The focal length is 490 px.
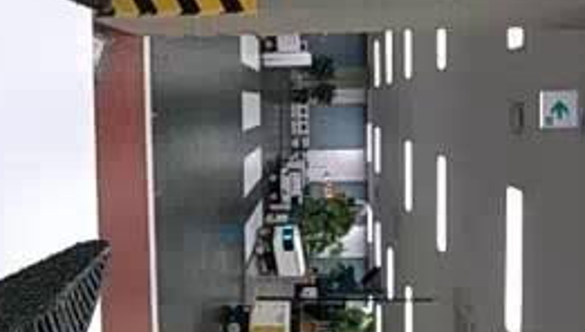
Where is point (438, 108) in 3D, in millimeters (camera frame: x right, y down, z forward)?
(2012, -794, 6626)

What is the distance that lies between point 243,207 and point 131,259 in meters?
3.800

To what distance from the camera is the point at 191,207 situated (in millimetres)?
4230

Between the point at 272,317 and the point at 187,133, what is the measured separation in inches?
96.67

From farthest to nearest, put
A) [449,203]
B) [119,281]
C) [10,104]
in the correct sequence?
[449,203] > [119,281] > [10,104]

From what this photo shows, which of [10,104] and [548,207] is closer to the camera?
[10,104]

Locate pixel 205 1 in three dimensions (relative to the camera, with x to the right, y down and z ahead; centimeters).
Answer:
(-37.8, -71.4, 205.2)

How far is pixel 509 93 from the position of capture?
4.098 meters

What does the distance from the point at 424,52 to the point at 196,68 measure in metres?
4.267

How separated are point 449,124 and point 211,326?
364.2 cm

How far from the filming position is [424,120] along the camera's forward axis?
7.466 metres

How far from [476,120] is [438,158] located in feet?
5.506

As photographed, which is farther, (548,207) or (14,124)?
(548,207)

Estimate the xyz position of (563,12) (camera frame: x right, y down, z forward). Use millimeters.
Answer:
(1292, -730, 2220)

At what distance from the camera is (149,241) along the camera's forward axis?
319.4cm

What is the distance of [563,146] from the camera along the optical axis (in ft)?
10.527

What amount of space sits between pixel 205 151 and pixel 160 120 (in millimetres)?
1304

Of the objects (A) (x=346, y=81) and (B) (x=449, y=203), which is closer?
(B) (x=449, y=203)

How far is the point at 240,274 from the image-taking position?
661.6 cm

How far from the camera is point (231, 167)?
5.927m

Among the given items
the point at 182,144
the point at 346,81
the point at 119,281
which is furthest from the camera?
the point at 346,81

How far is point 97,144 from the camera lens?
8.144 feet

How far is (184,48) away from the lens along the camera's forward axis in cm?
395.8
